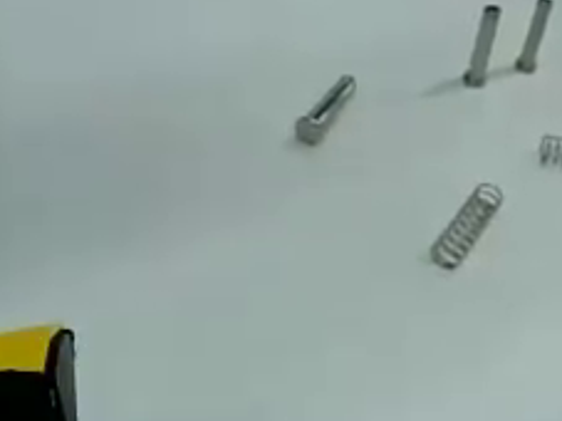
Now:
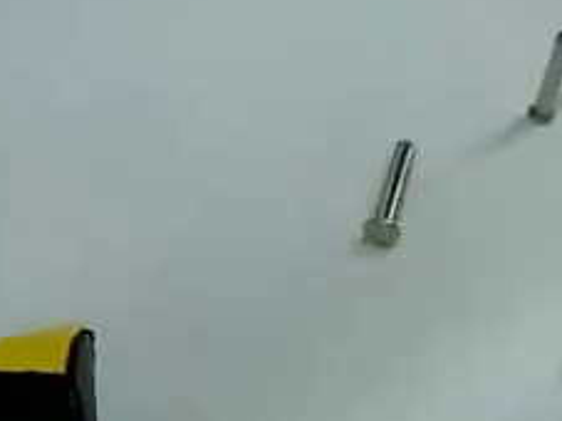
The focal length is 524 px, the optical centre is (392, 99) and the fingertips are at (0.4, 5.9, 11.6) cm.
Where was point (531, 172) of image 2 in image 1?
[450, 118]
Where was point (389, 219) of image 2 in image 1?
[319, 121]
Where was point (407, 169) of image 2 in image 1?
[344, 96]
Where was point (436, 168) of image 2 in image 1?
[370, 101]
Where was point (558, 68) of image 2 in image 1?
[487, 37]
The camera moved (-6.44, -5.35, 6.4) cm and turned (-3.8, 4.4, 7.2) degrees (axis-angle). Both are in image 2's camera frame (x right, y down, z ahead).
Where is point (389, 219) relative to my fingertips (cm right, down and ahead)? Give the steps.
Match in image 1: (319, 121)
Lens distortion: small
With the camera's turn undone = (319, 121) rotated by (3.8, -4.4, -7.2) degrees = (279, 98)
Disparity in y = 98 - 219 = -121 px
Pixels from centre = 98 - 99 = -1 px
Depth = (focal length * move down - pixels from centre * move ahead) / disparity = (524 * (-5.35) - (-1) * 6.4) / (-121) = (-2803.4 - (-6.4)) / (-121) = -2797 / (-121) = 23.1 cm
Right of the camera = (x - centre x) * depth / focal length = (389 - 392) * 23.1 / 524 = -0.1 cm
Down from the camera = (y - centre y) * depth / focal length = (219 - 99) * 23.1 / 524 = 5.3 cm
Offset = (right, down, depth) - fingertips = (-0.1, 5.3, 23.1) - (0.4, 5.9, 11.6) = (-0.5, -0.6, 11.5) cm
Between the fingers? no
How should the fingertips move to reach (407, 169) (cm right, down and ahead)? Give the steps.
Match in image 1: (344, 96)
Lens distortion: small
With the camera's turn undone = (344, 96) rotated by (3.8, -4.4, -7.2) degrees = (301, 70)
Disparity in x = 301 - 407 = -106 px
Pixels from centre = 301 - 392 = -91 px
Depth = (focal length * move right - pixels from centre * move ahead) / disparity = (524 * (-6.44) - (-91) * 6.4) / (-106) = (-3374.56 - (-582.4)) / (-106) = -2792.16 / (-106) = 26.3 cm
Right of the camera = (x - centre x) * depth / focal length = (407 - 392) * 26.3 / 524 = 0.8 cm
Down from the camera = (y - centre y) * depth / focal length = (169 - 99) * 26.3 / 524 = 3.5 cm
Offset = (right, down, depth) - fingertips = (0.8, 3.5, 26.3) - (0.4, 5.9, 11.6) = (0.4, -2.4, 14.7) cm
Between the fingers? no
